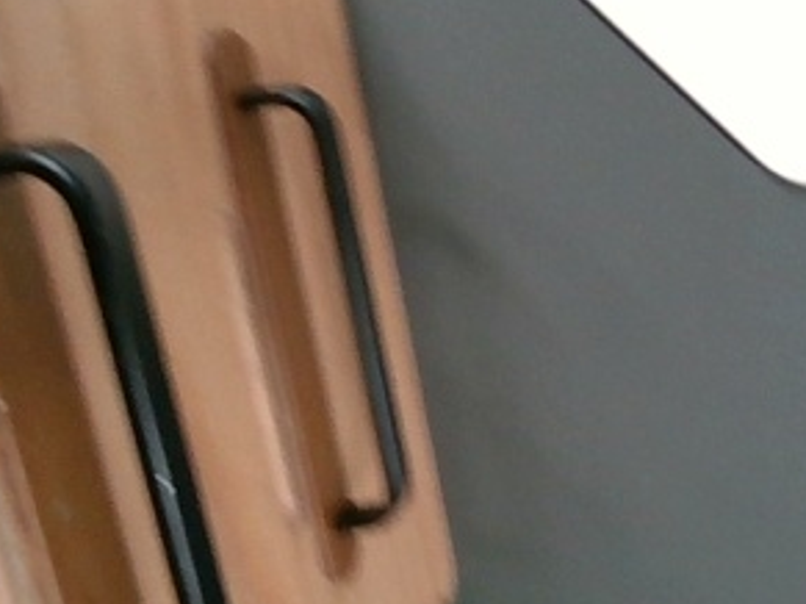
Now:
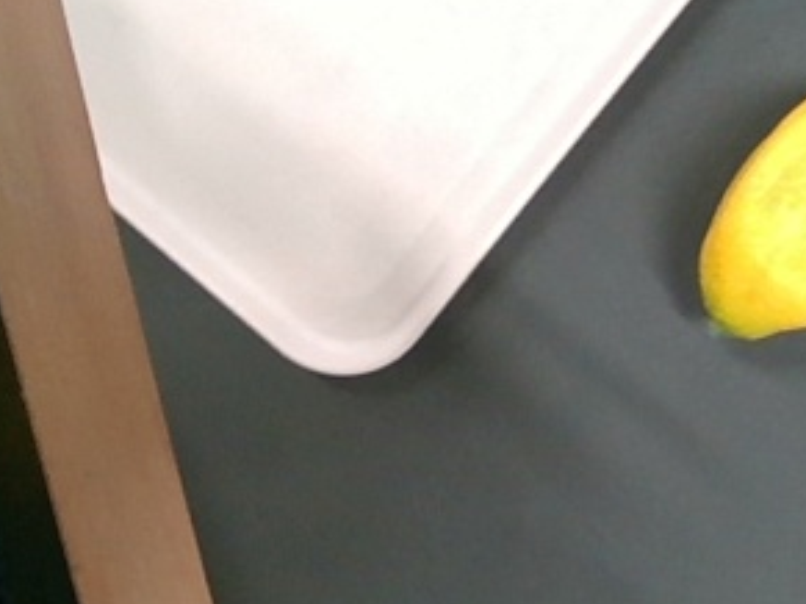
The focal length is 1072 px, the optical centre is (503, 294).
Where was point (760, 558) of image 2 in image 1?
out of view
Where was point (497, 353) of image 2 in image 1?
out of view
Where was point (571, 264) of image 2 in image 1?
out of view
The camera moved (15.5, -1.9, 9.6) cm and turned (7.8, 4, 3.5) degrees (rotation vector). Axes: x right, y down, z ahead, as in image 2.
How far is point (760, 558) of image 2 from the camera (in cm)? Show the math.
Same point in image 1: out of view, so can't triangulate
Depth by eye ≈ 36.9 cm
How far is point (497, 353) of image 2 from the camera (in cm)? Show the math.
Same point in image 1: out of view, so can't triangulate
Depth by eye ≈ 37.3 cm
